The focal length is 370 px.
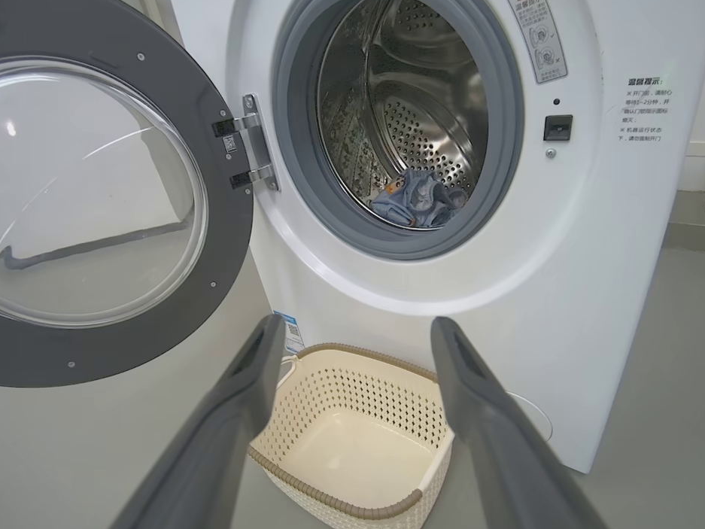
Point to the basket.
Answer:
(354, 506)

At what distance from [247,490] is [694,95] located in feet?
2.184

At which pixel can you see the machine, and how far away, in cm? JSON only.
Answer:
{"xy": [603, 296], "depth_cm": 34.5}

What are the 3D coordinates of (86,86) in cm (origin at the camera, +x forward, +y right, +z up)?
(35.8, -26.8, 18.1)

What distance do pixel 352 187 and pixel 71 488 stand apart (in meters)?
0.687

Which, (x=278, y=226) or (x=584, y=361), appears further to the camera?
(x=278, y=226)

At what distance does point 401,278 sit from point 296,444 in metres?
0.321

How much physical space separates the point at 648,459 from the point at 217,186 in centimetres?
68.8

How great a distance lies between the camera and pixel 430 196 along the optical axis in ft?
1.867

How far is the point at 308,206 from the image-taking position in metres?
0.548

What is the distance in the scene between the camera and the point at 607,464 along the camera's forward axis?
0.486 m

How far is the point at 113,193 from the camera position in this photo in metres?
0.404

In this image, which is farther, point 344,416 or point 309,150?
point 344,416

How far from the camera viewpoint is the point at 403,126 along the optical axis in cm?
64.7

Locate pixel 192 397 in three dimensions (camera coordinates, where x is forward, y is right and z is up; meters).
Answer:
(0.727, -0.321, -0.267)

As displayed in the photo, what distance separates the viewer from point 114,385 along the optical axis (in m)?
0.798

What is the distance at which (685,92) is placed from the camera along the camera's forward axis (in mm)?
245

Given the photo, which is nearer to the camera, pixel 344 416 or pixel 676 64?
pixel 676 64

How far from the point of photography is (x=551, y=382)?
16.72 inches
